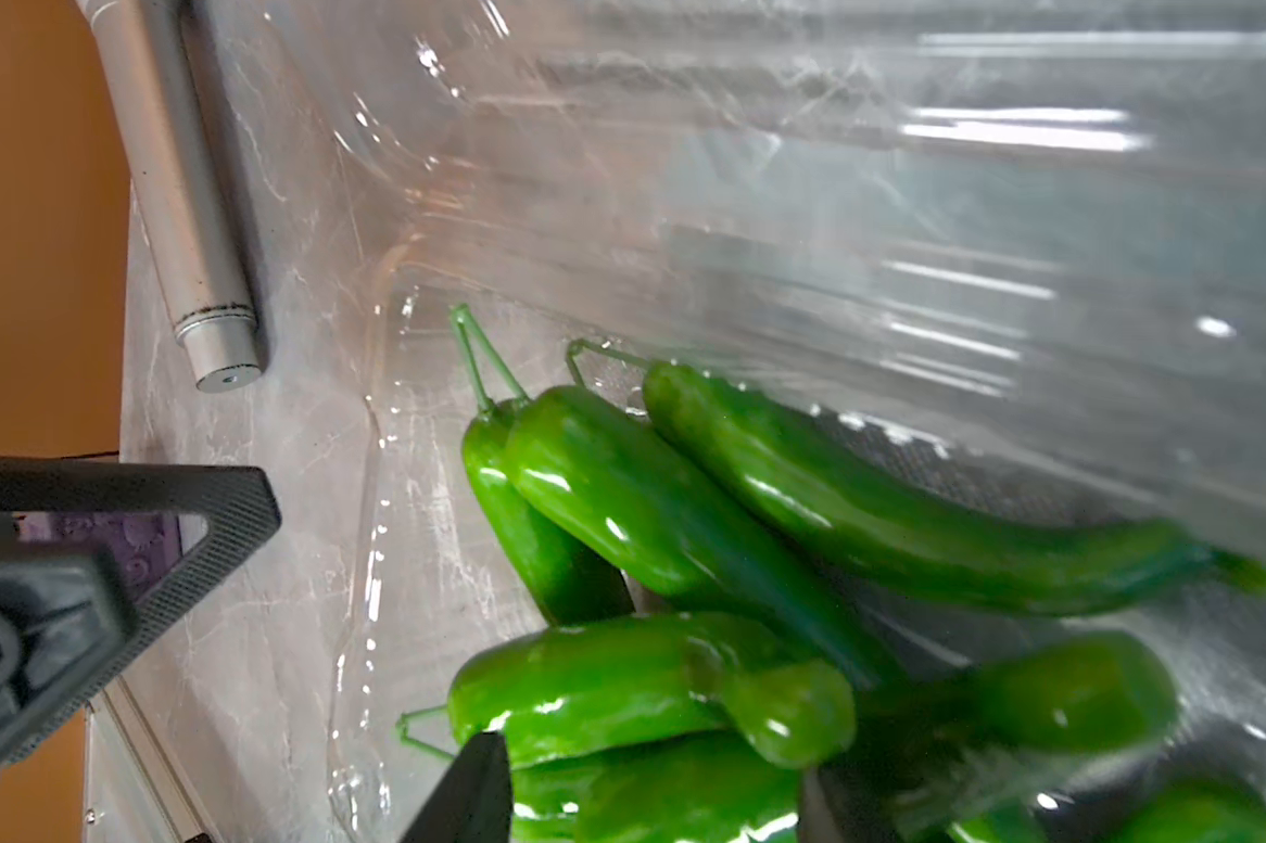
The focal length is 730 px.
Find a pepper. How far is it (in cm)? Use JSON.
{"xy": [602, 475], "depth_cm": 13.0}
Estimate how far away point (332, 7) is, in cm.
27.6
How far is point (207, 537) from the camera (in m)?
0.17
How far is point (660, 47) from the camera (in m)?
0.17
